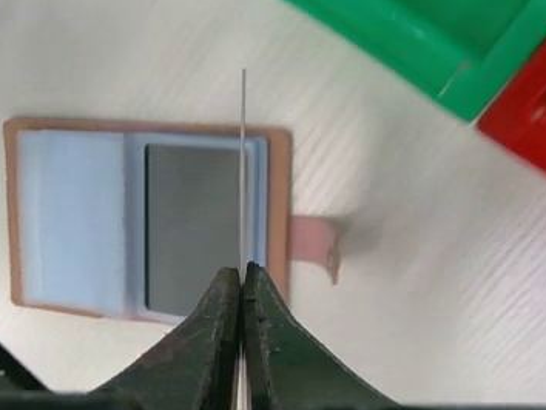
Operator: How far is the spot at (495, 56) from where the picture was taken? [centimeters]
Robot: 20.3cm
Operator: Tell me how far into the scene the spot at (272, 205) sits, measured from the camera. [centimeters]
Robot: 28.9cm
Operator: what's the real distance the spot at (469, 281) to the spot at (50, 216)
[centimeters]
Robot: 21.2cm
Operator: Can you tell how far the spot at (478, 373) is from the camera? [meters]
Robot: 0.274m
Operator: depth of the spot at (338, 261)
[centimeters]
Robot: 28.5cm
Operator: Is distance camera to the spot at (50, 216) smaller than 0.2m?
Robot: No
